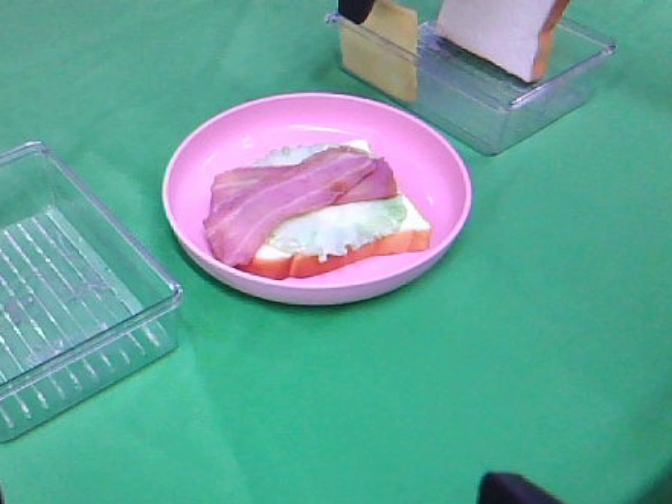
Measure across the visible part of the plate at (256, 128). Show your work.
Real span ≈ 20.5 cm
Edge pixels: (163, 198), (471, 198)
Span in pixels = 471 − 163 = 308 px
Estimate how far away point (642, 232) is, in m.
0.516
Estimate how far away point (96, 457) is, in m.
0.415
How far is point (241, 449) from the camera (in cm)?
41.4
